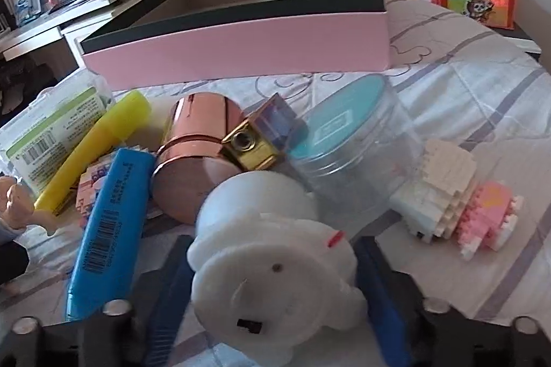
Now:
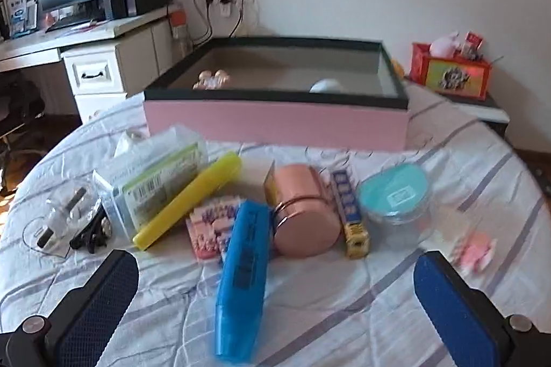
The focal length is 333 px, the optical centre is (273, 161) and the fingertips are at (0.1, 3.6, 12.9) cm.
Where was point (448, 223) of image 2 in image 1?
[441, 167]
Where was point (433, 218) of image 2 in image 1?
[413, 160]
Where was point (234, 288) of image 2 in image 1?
[84, 271]
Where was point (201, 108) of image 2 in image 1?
[140, 48]
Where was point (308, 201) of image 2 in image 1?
[190, 142]
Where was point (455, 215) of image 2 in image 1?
[455, 154]
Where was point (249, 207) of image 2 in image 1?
[124, 157]
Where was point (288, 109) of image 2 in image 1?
[233, 31]
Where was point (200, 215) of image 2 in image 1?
[91, 174]
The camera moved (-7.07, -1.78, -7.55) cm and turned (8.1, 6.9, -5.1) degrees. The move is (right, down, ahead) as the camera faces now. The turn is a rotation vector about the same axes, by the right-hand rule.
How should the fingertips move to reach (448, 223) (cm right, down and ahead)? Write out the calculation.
Match in image 1: (441, 167)
Lens distortion: too large to triangulate
Depth by eye ≈ 20.0 cm
Right of the camera ≈ 11.8 cm
Down from the camera ≈ 4.2 cm
Offset = (right, down, depth) − fingertips = (11.8, 4.2, 20.0) − (0.1, 3.6, 12.9) = (11.7, 0.6, 7.1) cm
Between the fingers? no
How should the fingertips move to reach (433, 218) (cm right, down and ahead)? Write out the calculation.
Match in image 1: (413, 160)
Lens distortion: too large to triangulate
Depth by eye ≈ 22.0 cm
Right of the camera ≈ 11.6 cm
Down from the camera ≈ 4.2 cm
Offset = (right, down, depth) − fingertips = (11.6, 4.2, 22.0) − (0.1, 3.6, 12.9) = (11.5, 0.6, 9.1) cm
Between the fingers? no
